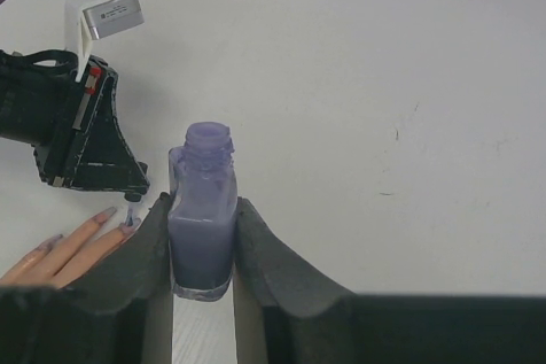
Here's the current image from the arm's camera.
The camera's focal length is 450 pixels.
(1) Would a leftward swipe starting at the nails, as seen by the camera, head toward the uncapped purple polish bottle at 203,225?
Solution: no
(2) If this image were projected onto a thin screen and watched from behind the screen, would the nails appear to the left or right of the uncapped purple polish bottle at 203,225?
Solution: right
